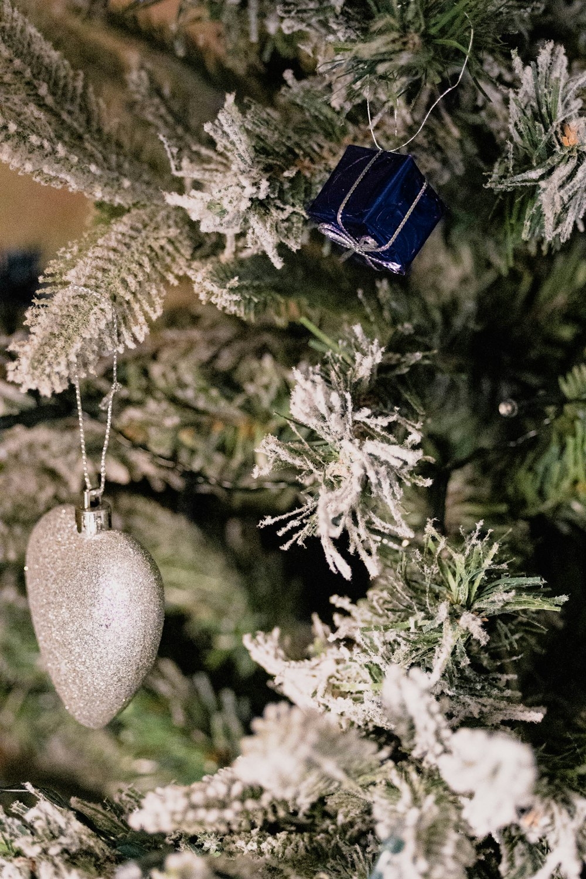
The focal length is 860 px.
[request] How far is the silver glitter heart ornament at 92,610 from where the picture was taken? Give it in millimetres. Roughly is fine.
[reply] 235
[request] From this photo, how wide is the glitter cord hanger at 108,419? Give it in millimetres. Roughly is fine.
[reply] 9
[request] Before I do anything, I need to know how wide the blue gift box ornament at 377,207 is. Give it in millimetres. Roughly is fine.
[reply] 27
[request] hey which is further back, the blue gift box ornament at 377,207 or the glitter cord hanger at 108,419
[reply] glitter cord hanger
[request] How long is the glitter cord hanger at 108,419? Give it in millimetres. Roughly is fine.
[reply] 53
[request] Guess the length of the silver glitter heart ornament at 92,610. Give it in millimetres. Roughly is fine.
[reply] 60
